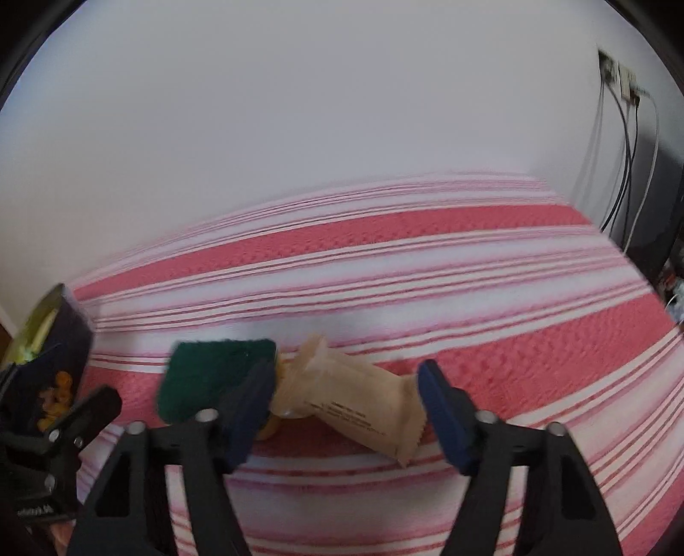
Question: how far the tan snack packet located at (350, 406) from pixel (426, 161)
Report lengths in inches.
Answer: 13.5 inches

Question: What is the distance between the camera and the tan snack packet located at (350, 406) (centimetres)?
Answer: 11.4 centimetres

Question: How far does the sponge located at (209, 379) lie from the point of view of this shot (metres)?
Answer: 0.129 metres

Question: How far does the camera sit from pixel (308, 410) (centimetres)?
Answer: 11.4 centimetres

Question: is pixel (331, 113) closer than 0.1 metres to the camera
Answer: no

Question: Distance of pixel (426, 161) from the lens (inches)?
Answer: 13.1 inches

